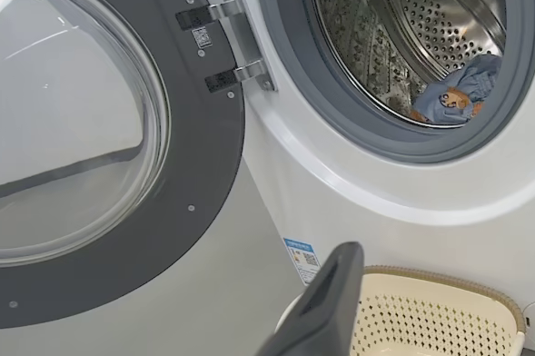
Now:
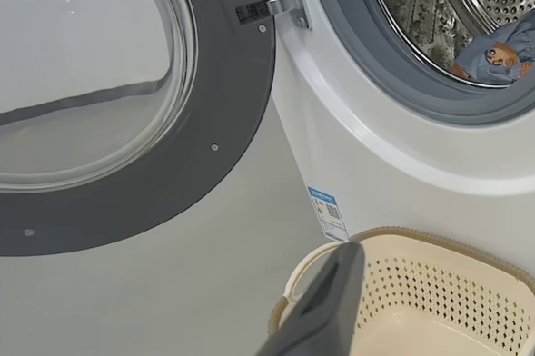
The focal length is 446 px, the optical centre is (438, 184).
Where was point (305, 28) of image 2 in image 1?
[271, 91]
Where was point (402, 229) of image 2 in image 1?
[380, 267]
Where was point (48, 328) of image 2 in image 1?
out of view
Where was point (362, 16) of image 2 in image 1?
[324, 75]
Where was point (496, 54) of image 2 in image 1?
[449, 97]
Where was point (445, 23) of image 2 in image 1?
[399, 73]
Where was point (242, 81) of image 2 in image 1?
[215, 144]
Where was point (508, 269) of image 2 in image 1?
[484, 291]
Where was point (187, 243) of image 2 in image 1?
[163, 311]
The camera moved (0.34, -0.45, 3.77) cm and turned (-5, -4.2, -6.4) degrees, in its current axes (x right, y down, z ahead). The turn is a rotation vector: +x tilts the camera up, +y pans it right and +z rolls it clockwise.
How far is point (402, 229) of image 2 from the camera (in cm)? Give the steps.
In image 1: (380, 267)
Lens distortion: small
Corrected for the turn = (380, 267) rotated by (5, 4.2, 6.4) degrees = (407, 222)
Parallax in y = 222 − 229 = -7 px, too small to triangulate
Depth ≈ 57.3 cm
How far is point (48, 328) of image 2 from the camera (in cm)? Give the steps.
In image 1: out of view, so can't triangulate
Depth ≈ 67.6 cm
